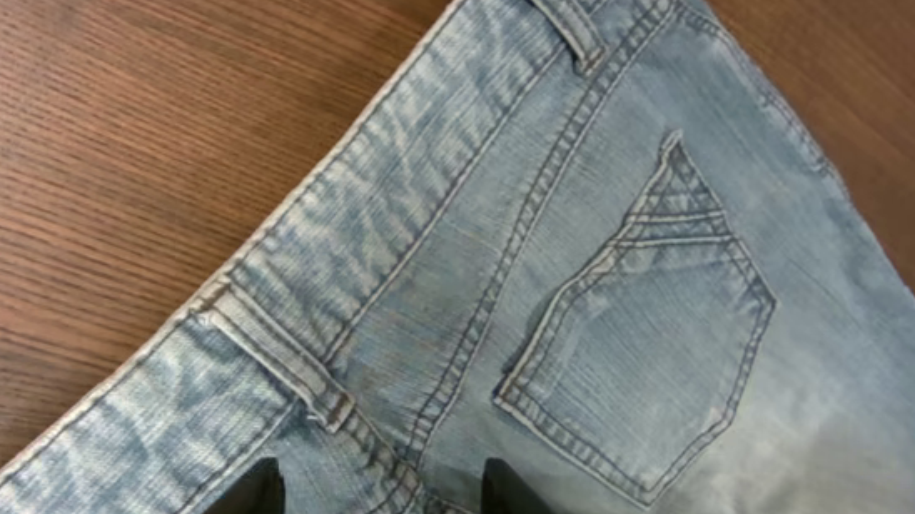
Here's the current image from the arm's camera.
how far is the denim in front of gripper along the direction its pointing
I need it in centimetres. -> 12.5
